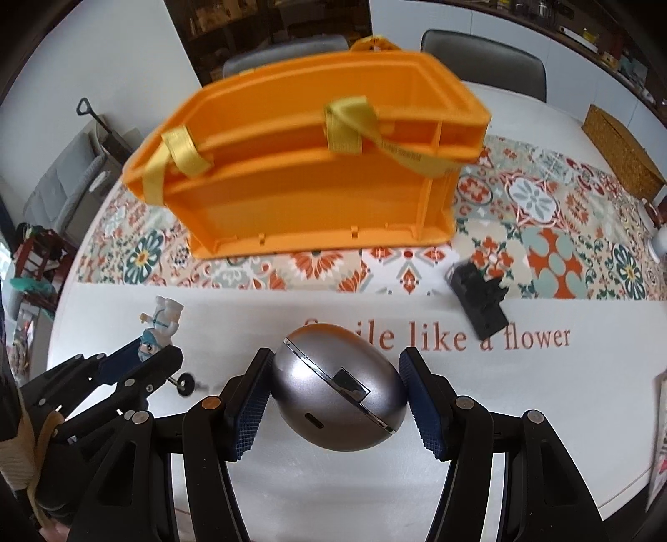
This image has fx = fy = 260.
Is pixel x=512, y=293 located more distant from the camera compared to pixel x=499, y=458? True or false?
True
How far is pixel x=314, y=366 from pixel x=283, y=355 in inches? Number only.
0.6
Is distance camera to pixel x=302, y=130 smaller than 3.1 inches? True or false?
False
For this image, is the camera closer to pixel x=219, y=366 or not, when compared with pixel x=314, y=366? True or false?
False
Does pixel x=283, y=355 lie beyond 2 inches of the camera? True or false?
True
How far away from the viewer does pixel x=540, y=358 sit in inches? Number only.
7.1
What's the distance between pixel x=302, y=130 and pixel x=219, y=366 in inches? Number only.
8.4
